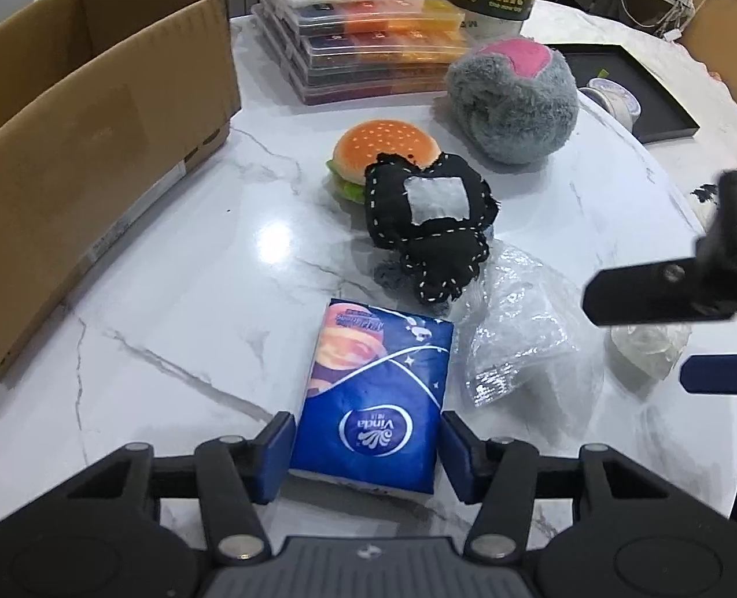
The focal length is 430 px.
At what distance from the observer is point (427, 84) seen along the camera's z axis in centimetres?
29.0

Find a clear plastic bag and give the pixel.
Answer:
[522, 336]

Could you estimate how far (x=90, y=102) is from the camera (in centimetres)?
13.1

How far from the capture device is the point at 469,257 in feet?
0.564

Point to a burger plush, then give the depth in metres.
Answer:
(378, 137), 0.212 metres

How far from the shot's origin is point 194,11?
150 mm

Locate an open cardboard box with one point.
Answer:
(54, 153)

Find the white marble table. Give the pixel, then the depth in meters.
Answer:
(169, 292), 0.188 meters

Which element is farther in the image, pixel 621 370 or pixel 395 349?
pixel 621 370

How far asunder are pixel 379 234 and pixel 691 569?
0.157 meters

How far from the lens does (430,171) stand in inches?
7.04

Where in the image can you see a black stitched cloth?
(430,221)

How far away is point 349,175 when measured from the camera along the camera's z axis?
205 mm

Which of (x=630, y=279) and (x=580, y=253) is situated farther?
(x=580, y=253)

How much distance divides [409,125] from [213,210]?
115 millimetres

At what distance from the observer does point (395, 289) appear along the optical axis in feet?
0.660

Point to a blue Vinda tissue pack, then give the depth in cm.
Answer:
(372, 394), 14.3 cm

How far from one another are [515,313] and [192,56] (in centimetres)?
18.4

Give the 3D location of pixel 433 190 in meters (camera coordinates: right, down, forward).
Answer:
(0.027, -0.045, 0.171)

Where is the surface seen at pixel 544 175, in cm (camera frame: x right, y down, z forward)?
(11.9, -8.5, 26.7)

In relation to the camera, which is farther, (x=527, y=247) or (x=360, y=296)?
(x=527, y=247)

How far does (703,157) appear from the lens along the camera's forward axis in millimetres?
821

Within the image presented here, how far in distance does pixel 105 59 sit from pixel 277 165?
124 mm
